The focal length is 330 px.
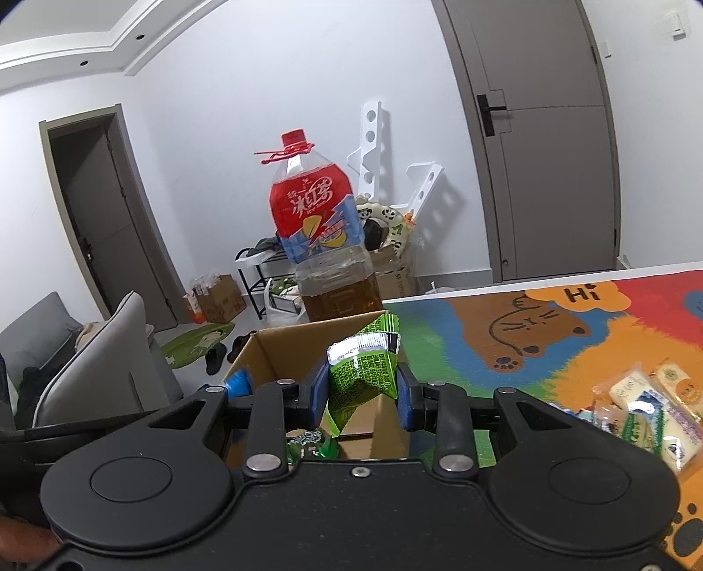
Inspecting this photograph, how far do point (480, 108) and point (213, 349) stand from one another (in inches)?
83.21

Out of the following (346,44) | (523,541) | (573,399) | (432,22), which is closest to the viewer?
(523,541)

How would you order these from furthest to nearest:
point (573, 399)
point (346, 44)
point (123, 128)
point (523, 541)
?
point (123, 128) > point (346, 44) > point (573, 399) > point (523, 541)

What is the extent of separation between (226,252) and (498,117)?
2061 millimetres

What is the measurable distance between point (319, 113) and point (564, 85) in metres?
1.399

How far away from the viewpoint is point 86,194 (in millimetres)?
2044

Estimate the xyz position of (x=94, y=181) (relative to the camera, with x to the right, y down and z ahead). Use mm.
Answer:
(-2281, -926, 2011)

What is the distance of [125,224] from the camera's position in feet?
7.228

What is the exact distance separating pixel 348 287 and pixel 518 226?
1.605 metres

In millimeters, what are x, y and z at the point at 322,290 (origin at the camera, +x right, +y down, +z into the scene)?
(-48, 1, 418)

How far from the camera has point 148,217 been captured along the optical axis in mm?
2192

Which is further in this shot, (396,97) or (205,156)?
(205,156)

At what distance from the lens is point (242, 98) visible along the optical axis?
5.715 feet

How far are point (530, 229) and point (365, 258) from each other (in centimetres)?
161.2

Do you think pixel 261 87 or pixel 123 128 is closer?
pixel 261 87

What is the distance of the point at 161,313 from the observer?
2588mm

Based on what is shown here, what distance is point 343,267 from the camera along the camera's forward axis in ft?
1.354

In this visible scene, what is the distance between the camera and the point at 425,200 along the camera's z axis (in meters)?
1.665

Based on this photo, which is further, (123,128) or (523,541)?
(123,128)

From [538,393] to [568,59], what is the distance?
183.0 centimetres

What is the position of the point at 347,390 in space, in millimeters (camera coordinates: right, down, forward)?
(-5, 40, 127)

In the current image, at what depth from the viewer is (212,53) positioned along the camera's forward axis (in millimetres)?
1612

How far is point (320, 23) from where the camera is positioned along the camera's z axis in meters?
1.408
